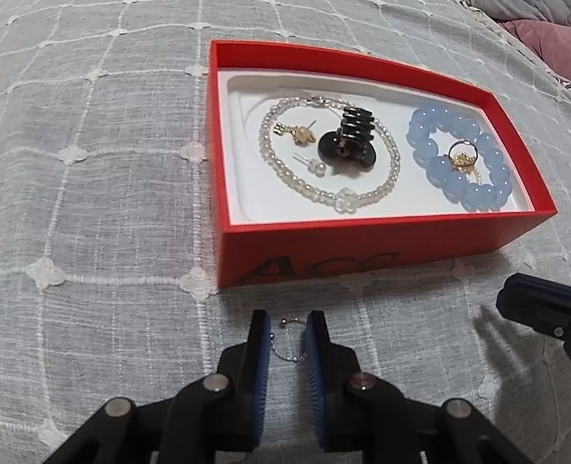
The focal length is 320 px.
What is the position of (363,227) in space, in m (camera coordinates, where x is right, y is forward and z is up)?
(0.024, 0.097, 0.001)

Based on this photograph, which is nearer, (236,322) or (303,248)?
(303,248)

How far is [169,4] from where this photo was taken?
0.757ft

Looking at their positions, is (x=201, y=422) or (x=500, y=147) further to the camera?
(x=500, y=147)

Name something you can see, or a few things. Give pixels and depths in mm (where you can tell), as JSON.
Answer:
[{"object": "small silver bead ring", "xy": [287, 353]}, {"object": "blue bead bracelet", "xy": [460, 158]}, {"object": "black hair clip", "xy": [349, 144], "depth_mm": 120}, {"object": "red box", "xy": [352, 247], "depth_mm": 111}, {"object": "pearl bracelet", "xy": [326, 194]}]

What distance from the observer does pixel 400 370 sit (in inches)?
5.12

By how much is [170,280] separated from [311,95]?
0.106 metres

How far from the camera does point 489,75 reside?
1.047ft

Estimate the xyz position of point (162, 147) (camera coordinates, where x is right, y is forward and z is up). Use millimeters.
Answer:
(-65, 157, 45)

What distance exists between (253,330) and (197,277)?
0.130ft

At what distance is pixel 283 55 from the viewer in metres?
0.131

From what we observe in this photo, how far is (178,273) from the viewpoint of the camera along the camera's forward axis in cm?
13.0

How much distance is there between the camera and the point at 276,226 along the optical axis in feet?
0.284

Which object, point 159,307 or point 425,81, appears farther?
point 425,81

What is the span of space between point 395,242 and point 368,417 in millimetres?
69

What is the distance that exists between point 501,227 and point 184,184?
157 millimetres

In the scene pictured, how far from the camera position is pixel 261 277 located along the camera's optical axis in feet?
0.411

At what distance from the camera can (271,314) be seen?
0.432 feet
